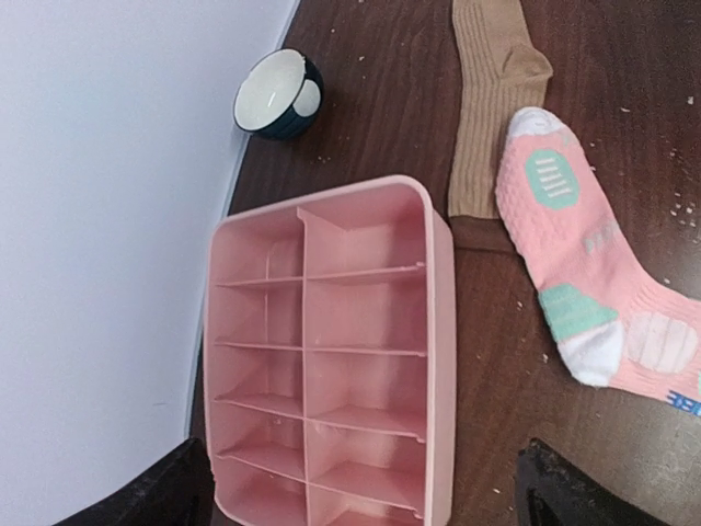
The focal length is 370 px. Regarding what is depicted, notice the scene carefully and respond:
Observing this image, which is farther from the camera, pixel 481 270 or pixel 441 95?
pixel 441 95

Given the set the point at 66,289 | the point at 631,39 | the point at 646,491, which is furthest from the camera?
the point at 66,289

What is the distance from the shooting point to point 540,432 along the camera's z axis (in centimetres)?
25.4

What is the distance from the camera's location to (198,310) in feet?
1.627

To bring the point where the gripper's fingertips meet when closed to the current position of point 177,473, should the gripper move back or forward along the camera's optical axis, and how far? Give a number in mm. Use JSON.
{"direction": "back", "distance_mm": 19}

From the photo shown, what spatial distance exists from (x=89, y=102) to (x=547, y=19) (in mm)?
502

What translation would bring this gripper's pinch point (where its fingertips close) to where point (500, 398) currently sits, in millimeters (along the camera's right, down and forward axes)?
(114, 49, 183)

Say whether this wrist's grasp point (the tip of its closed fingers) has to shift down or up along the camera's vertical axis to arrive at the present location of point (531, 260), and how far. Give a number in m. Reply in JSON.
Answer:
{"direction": "up", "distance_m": 0.064}

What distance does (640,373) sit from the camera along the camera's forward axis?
205 mm

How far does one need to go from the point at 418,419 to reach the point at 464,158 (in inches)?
8.95

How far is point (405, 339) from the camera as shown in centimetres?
32.2

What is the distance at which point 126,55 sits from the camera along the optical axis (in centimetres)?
32.6

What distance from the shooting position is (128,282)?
401 millimetres

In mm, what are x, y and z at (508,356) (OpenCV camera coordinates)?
(120, 67, 277)

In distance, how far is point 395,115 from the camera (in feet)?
1.180

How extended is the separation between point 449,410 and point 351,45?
1.399 feet

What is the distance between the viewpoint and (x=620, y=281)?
8.49 inches

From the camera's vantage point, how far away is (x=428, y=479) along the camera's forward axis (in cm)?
21.5

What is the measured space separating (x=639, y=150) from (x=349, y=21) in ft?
1.261

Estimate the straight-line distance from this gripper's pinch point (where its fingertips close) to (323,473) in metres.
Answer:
0.243

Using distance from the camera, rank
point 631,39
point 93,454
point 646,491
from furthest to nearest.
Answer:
point 93,454
point 631,39
point 646,491

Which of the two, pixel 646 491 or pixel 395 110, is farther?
pixel 395 110

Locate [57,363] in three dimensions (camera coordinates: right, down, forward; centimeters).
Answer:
(-36.3, 10.7, 33.2)

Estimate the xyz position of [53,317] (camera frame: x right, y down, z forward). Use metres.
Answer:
(-0.355, 0.050, 0.324)

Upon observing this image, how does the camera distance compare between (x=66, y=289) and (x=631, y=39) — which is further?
(x=66, y=289)

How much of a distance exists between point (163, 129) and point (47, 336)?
0.952 ft

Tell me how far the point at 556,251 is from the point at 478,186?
0.088m
